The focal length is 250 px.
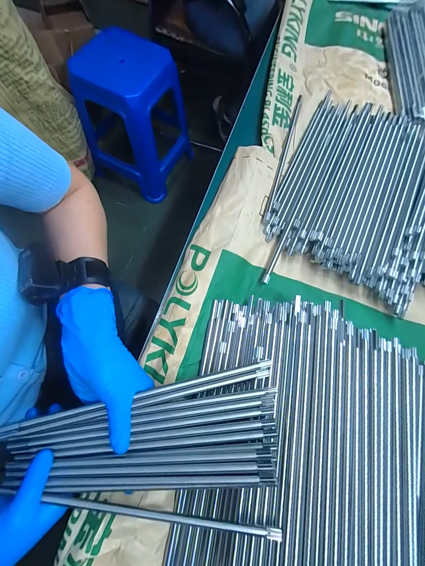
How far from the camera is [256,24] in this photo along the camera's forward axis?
847 mm

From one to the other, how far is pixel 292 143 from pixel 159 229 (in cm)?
96.9

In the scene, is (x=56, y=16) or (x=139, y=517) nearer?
(x=139, y=517)

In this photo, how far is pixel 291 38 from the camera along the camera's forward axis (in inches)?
19.20

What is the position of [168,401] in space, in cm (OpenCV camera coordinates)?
(-4.4, 12.0, 25.6)

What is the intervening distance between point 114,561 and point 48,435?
0.437ft

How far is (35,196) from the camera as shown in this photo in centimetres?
29.4

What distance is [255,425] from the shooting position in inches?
9.20

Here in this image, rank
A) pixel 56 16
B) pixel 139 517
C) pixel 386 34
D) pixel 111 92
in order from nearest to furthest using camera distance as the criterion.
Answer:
pixel 139 517 < pixel 386 34 < pixel 111 92 < pixel 56 16

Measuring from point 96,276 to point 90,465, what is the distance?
0.192 m

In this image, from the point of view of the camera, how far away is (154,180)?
1150 millimetres

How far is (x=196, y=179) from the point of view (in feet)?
5.093

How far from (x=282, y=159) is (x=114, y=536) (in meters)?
0.499

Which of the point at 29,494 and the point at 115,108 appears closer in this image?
the point at 29,494

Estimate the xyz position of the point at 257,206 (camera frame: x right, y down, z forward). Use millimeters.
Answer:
(64, -108, 357)

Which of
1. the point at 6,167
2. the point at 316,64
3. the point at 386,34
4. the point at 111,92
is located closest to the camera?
the point at 6,167

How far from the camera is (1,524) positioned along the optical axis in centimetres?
23.7

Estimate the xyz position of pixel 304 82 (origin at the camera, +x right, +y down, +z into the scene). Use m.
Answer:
(0.168, -0.368, 0.461)

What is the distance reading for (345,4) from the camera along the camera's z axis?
1.884ft

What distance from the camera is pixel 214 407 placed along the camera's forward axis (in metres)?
0.248

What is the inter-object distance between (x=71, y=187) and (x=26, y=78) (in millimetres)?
810

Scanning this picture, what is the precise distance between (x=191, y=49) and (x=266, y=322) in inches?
45.57
